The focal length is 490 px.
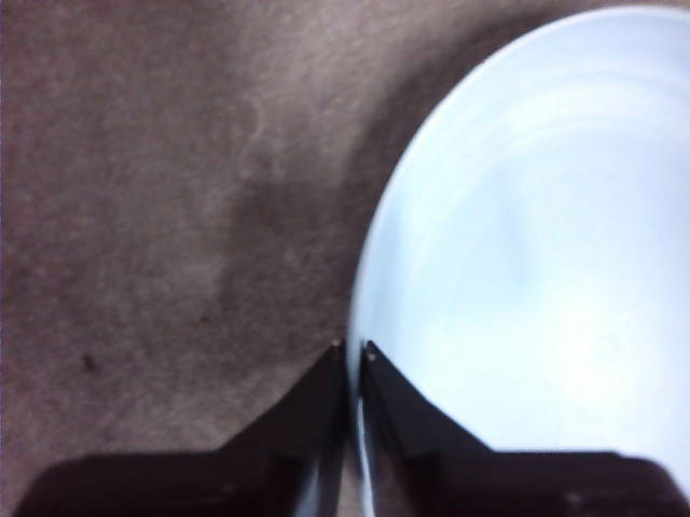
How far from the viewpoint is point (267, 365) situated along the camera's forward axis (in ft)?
0.451

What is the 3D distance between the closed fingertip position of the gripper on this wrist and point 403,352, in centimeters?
1.7

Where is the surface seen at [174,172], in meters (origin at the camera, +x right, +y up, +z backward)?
(-0.047, 0.023, -0.130)

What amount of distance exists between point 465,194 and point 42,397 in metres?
0.126

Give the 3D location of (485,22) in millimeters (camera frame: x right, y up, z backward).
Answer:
(41, 75, -155)

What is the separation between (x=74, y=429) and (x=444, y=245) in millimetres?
111

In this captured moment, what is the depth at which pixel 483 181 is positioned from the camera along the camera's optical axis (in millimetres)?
149

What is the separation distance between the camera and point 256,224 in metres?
0.136

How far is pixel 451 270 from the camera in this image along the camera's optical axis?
0.148m

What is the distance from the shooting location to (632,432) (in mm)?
163

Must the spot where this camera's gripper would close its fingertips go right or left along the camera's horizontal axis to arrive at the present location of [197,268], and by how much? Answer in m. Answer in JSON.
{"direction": "left", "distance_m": 0.042}

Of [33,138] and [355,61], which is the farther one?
[355,61]

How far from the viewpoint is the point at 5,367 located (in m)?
0.120

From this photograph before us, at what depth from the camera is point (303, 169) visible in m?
0.139

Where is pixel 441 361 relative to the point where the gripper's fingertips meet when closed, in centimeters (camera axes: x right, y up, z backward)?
(2.6, -0.4, -1.4)

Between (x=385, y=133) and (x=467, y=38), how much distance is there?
1.62 inches

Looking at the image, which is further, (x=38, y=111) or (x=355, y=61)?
(x=355, y=61)

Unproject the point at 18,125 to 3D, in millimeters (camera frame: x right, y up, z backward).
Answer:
(-82, 33, -120)

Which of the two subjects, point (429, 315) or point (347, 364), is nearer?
point (347, 364)

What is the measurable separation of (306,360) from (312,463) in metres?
0.060

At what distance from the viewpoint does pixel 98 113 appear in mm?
125

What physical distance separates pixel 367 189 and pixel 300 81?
0.036 meters

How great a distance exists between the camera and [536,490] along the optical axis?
2.06 inches

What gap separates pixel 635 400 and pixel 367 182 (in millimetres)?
115

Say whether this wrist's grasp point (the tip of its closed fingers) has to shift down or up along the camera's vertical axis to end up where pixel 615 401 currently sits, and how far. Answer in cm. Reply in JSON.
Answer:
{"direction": "down", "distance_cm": 2.0}
